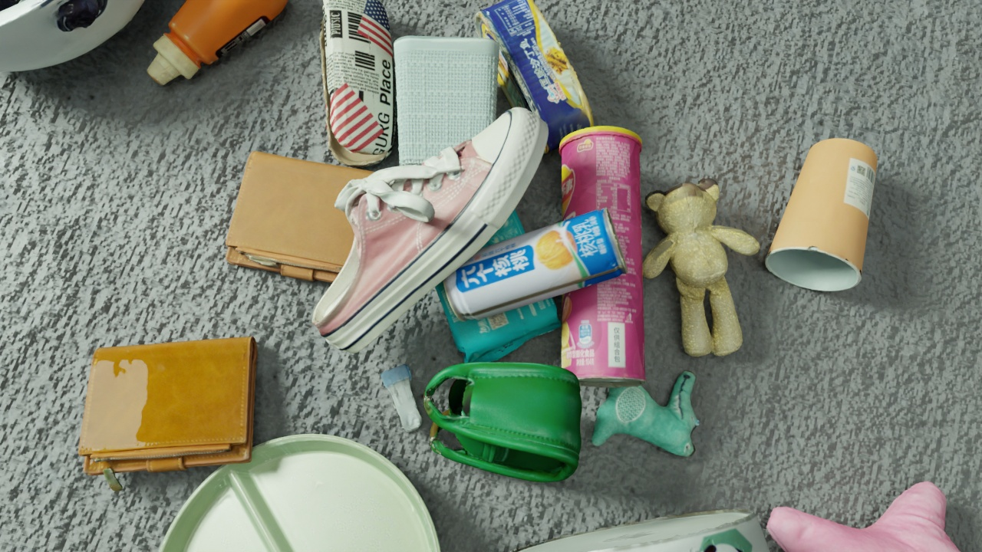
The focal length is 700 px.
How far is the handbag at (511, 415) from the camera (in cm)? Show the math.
Endpoints: (423, 404), (581, 404)
True size ≈ 12.3 cm
Apparent size = 581 - 423 = 158 px
Distance = focal length × true size / apparent size = 700 × 12.3 / 158 = 54.5 cm
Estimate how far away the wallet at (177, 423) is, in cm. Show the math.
Endpoints: (83, 413), (254, 413)
True size ≈ 13.9 cm
Apparent size = 254 - 83 = 171 px
Distance = focal length × true size / apparent size = 700 × 13.9 / 171 = 56.9 cm
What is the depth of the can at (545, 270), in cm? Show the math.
Endpoints: (445, 296), (618, 240)
True size ≈ 13.9 cm
Apparent size = √((618 - 445)² + (296 - 240)²) = 182 px
Distance = focal length × true size / apparent size = 700 × 13.9 / 182 = 53.5 cm
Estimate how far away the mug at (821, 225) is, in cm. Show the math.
Endpoints: (861, 142), (804, 288)
True size ≈ 14.1 cm
Apparent size = √((861 - 804)² + (288 - 142)²) = 157 px
Distance = focal length × true size / apparent size = 700 × 14.1 / 157 = 62.9 cm
